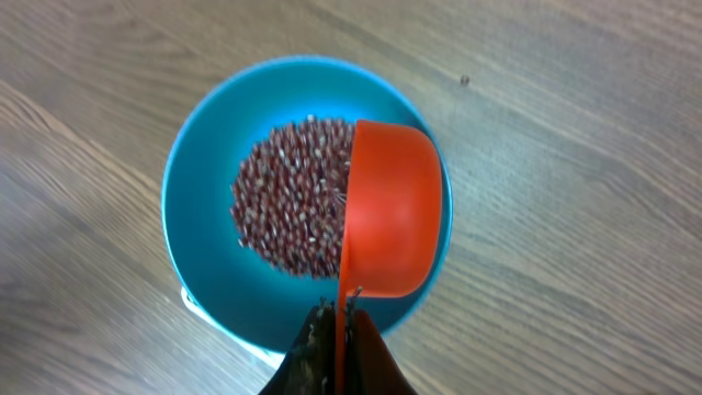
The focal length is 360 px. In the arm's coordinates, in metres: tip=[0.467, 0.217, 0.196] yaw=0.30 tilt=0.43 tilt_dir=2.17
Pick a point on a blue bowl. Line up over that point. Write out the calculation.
Blue bowl: at (257, 301)
Where the gripper would land: (381, 234)
Gap right in the picture: about -0.079 m
Gap up in the picture: about -0.037 m
Picture right, in the arm's axes = (cos(yaw), sin(yaw)) = (cos(0.30), sin(0.30)) = (0.955, 0.296)
Picture up, in the arm's axes = (-sin(yaw), cos(yaw)) = (-0.296, 0.955)
Move = gap right * picture right + gap up * picture up = -0.079 * (0.955, 0.296) + (-0.037) * (-0.296, 0.955) = (-0.064, -0.059) m
Goal = tip + move = (0.467, 0.217) + (-0.064, -0.059) = (0.403, 0.158) m
Length of the move = sqrt((-0.064)^2 + (-0.059)^2) = 0.087 m
Lined up before the move (within 0.02 m)? 0.087 >= 0.02, so no
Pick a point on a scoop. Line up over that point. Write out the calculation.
Scoop: at (393, 195)
Where the gripper would land: (381, 234)
Gap right in the picture: about 0.011 m
Gap up in the picture: about 0.035 m
Picture right, in the arm's axes = (cos(yaw), sin(yaw)) = (cos(0.30), sin(0.30)) = (0.955, 0.296)
Picture up, in the arm's axes = (-sin(yaw), cos(yaw)) = (-0.296, 0.955)
Move = gap right * picture right + gap up * picture up = 0.011 * (0.955, 0.296) + 0.035 * (-0.296, 0.955) = (0.000, 0.037) m
Goal = tip + move = (0.467, 0.217) + (0.000, 0.037) = (0.467, 0.254) m
Length of the move = sqrt(0.000^2 + 0.037^2) = 0.037 m
Lined up before the move (within 0.02 m)? 0.037 >= 0.02, so no
